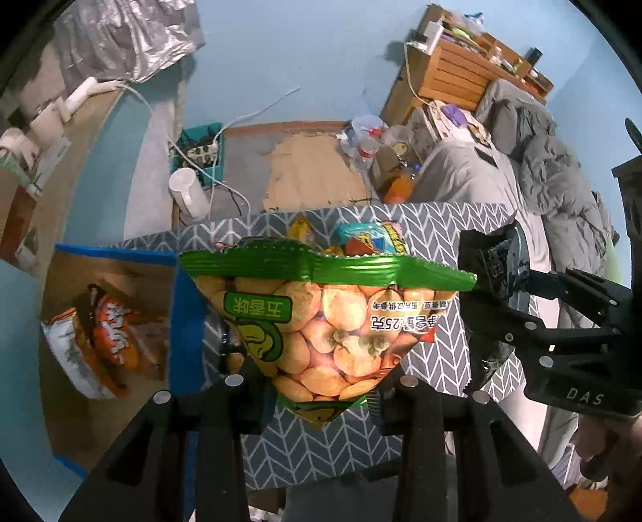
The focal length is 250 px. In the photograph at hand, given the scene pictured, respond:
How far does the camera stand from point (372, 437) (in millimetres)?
271

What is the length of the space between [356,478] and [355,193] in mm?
1174

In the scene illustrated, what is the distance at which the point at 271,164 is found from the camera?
3.861 ft

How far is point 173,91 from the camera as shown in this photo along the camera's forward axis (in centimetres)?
71.2

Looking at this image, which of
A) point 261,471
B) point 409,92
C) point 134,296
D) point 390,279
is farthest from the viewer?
point 409,92

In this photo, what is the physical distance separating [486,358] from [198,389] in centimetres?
29.0

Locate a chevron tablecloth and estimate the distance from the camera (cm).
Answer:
[441,225], 38.4 cm

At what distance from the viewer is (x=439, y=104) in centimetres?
89.0

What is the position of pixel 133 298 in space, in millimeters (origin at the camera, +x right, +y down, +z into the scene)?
(-260, 40, 271)

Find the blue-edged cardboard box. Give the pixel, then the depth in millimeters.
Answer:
(185, 321), 212 millimeters

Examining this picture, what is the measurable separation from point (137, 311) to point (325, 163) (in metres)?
1.20

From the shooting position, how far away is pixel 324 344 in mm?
69

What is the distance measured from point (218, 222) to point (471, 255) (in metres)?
0.32

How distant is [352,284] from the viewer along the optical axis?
66 millimetres

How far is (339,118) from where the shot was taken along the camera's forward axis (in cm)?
123.8

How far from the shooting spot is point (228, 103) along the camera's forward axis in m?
0.97

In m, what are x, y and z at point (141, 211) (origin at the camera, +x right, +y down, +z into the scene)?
(-0.616, -0.204, 0.668)

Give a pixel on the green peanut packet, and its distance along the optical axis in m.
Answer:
(321,321), 0.068 m

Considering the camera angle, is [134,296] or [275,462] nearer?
[275,462]
